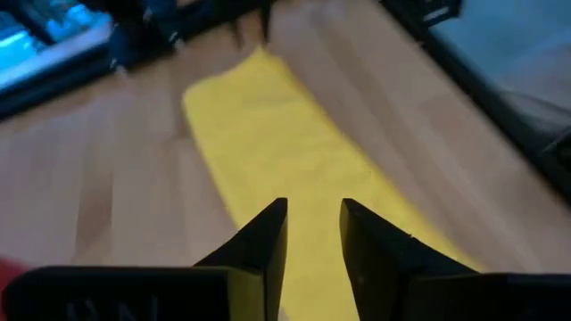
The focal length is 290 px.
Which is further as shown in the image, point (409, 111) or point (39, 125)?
point (39, 125)

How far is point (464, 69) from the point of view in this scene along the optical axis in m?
0.324

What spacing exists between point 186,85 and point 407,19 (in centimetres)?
32.6

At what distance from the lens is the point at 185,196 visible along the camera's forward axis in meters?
0.335

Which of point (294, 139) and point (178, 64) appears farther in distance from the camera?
point (178, 64)

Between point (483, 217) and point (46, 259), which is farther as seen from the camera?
point (46, 259)

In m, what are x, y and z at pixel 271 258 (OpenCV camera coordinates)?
(-0.004, 0.022, 0.068)

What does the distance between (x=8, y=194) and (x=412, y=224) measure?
53.6cm

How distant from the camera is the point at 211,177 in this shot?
0.339 meters

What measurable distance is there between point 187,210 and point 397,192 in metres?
0.225

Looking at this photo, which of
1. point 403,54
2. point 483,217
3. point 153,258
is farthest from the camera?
point 403,54

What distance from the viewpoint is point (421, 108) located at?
317 mm

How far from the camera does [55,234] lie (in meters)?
0.354

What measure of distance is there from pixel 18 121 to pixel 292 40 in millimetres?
490

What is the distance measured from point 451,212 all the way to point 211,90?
333 millimetres

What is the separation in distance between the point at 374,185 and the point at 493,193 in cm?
10.4

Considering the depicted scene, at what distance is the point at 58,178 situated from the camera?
0.402 meters

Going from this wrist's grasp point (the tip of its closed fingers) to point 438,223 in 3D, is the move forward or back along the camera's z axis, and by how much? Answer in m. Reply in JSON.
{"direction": "forward", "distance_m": 0.146}

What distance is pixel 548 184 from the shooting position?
0.822 ft

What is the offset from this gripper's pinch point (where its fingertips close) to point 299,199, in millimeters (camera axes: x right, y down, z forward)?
(1, 18, 189)

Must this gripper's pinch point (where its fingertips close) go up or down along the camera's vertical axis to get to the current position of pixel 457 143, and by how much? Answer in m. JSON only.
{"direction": "up", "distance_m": 0.039}

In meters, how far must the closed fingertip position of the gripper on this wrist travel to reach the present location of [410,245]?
0.046

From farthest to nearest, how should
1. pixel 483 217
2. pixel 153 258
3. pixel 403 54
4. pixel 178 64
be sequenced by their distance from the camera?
pixel 178 64 → pixel 403 54 → pixel 153 258 → pixel 483 217

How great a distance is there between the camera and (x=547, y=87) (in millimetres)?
296

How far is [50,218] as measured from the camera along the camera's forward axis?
36.9 cm

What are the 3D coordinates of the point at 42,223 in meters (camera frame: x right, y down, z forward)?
(-0.318, 0.078, 0.369)

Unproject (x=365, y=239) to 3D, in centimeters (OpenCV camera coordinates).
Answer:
(2.1, 2.0, 7.7)
